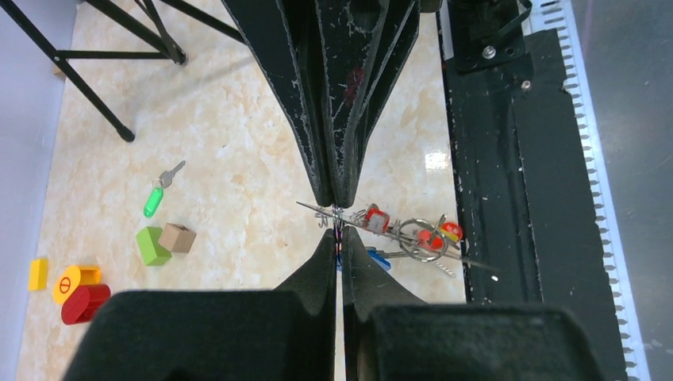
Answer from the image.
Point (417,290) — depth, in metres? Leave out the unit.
0.352

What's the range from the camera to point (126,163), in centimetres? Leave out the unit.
55.3

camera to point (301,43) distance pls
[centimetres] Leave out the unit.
9.3

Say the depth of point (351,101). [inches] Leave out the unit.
3.9

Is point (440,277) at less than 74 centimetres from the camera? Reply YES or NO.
YES

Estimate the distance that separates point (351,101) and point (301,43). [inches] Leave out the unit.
0.8

